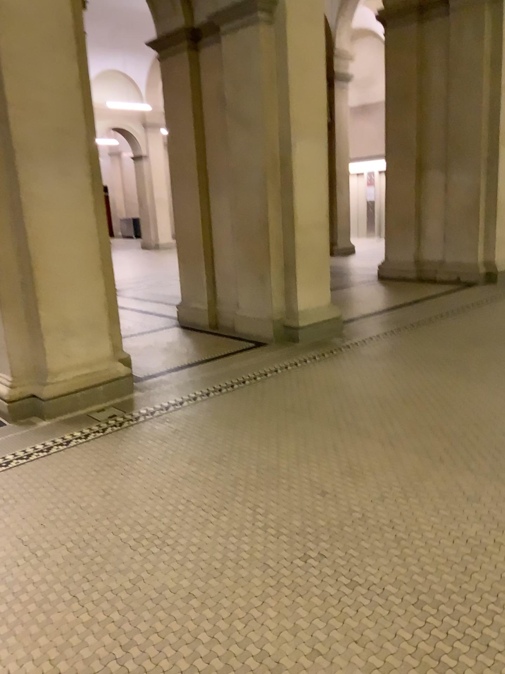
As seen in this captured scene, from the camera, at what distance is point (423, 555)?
221 centimetres

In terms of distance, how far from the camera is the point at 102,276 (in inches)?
168

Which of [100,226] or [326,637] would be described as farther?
[100,226]

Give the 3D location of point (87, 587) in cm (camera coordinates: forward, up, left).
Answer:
(215, -99, 63)

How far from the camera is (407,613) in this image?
1.93 m

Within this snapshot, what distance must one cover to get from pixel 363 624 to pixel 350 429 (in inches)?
64.6

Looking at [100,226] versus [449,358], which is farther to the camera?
[449,358]

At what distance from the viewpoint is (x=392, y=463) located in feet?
9.80

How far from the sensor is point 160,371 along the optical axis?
4828 millimetres

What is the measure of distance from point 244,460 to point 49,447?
1.25 meters

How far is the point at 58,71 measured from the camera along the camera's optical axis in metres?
3.75

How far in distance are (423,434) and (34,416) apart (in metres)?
2.60

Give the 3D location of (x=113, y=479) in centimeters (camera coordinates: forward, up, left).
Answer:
(300, -80, 74)

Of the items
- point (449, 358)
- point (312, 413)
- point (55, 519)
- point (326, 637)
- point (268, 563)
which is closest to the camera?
point (326, 637)

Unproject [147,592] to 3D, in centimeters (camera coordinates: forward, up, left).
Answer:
(210, -99, 39)

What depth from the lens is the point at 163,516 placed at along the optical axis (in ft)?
8.57

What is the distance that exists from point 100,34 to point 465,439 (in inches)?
152

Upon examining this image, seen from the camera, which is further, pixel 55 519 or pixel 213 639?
pixel 55 519

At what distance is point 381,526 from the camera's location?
242cm

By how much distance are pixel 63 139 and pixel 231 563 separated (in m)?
3.02

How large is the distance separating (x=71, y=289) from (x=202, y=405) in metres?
1.27

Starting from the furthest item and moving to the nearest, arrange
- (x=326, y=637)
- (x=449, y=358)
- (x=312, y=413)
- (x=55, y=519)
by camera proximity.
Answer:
(x=449, y=358), (x=312, y=413), (x=55, y=519), (x=326, y=637)

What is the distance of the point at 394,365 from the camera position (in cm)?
468
